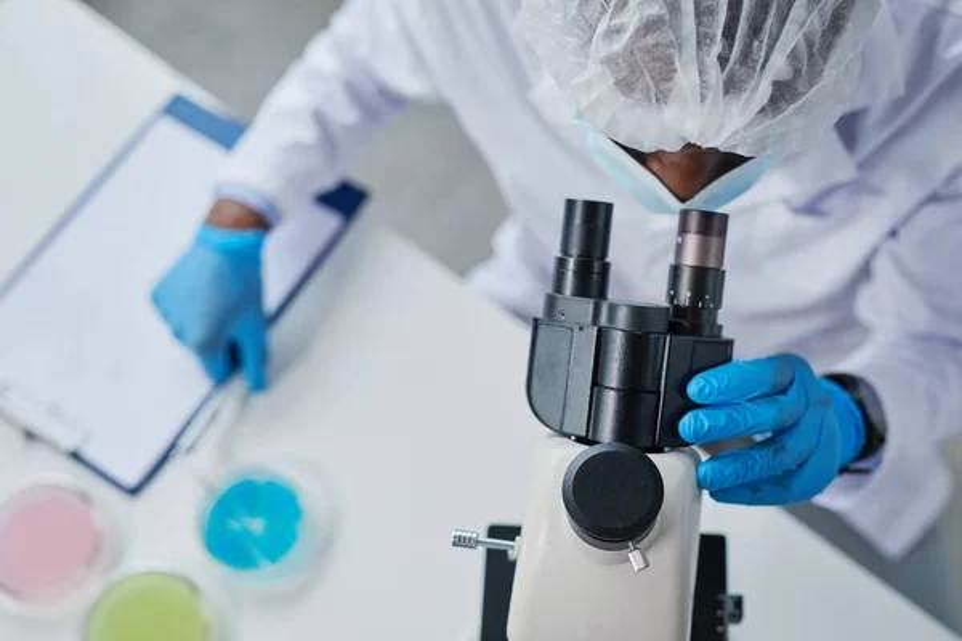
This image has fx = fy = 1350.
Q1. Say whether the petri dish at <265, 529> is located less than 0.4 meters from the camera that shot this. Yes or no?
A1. no

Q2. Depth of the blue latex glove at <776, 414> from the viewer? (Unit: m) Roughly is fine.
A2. 0.84

